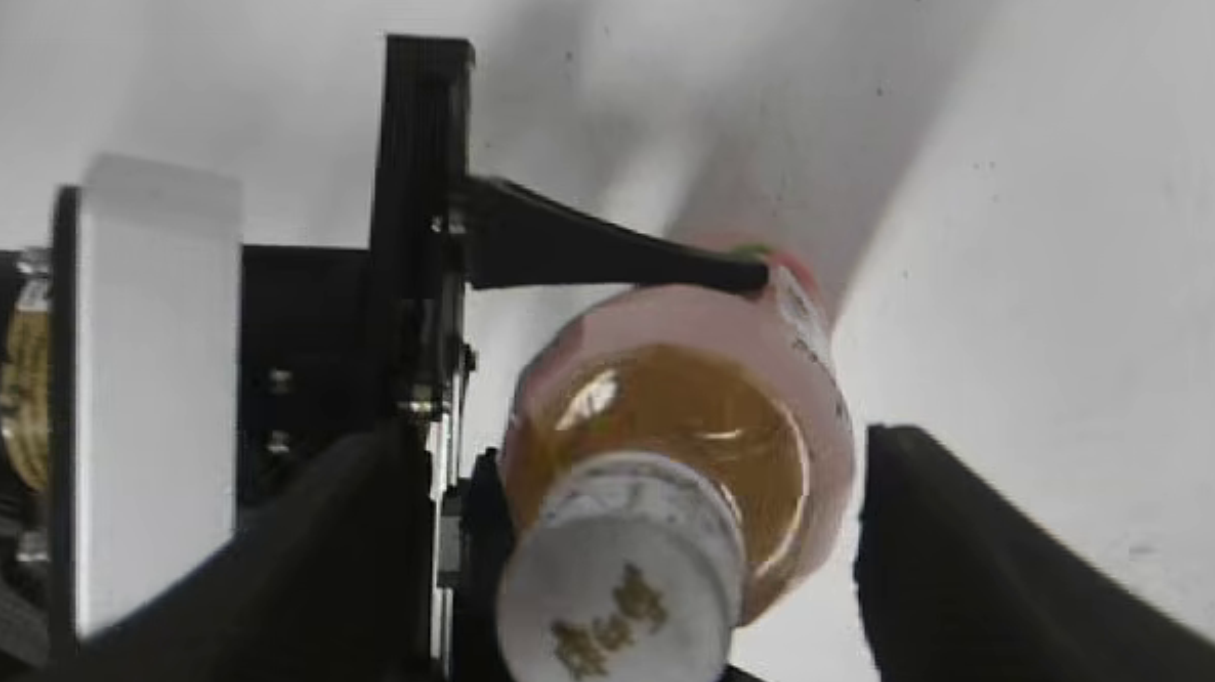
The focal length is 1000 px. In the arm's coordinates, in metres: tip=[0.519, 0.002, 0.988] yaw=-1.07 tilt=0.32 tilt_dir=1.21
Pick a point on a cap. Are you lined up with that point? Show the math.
Cap: pixel (621, 588)
Where the gripper would land: (634, 502)
Offset right in the picture ≈ 0.000 m
Offset up in the picture ≈ -0.009 m
Picture right, in the arm's axes = (cos(yaw), sin(yaw)) = (cos(-1.07), sin(-1.07)) = (0.480, -0.877)
Picture up, in the arm's axes = (-sin(yaw), cos(yaw)) = (0.877, 0.480)
Move = offset right × picture right + offset up × picture up = 0.000 × (0.480, -0.877) + (-0.009) × (0.877, 0.480) = (-0.008, -0.004) m
Goal = tip + move = (0.519, 0.002) + (-0.008, -0.004) = (0.511, -0.002) m
Length of the move = √((-0.008)² + (-0.004)²) = 0.009 m
Lined up (within 0.02 m)? 0.009 < 0.02, so yes
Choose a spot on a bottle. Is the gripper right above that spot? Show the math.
Bottle: pixel (722, 490)
Where the gripper would land: (634, 502)
Offset right in the picture ≈ 0.009 m
Offset up in the picture ≈ -0.005 m
Picture right, in the arm's axes = (cos(yaw), sin(yaw)) = (cos(-1.07), sin(-1.07)) = (0.480, -0.877)
Picture up, in the arm's axes = (-sin(yaw), cos(yaw)) = (0.877, 0.480)
Move = offset right × picture right + offset up × picture up = 0.009 × (0.480, -0.877) + (-0.005) × (0.877, 0.480) = (0.000, -0.010) m
Goal = tip + move = (0.519, 0.002) + (0.000, -0.010) = (0.519, -0.008) m
Length of the move = √(0.000² + (-0.010)²) = 0.010 m
Lined up (within 0.02 m)? 0.010 < 0.02, so yes
